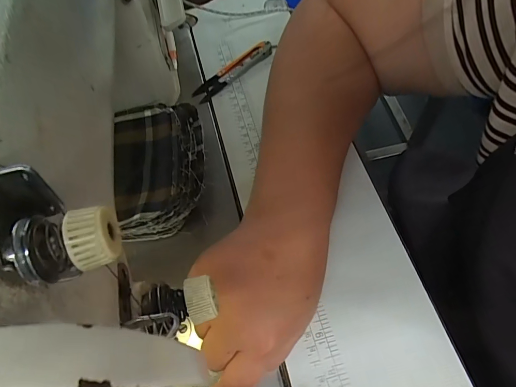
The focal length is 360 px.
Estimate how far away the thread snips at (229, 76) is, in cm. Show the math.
Opposite edges: (194, 97), (269, 41)
Actual size: about 10.1 cm
Apparent size = sqrt((269 - 194)^2 + (97 - 41)^2) = 94 px
Distance = focal length * actual size / apparent size = 360 * 10.1 / 94 = 38.7 cm
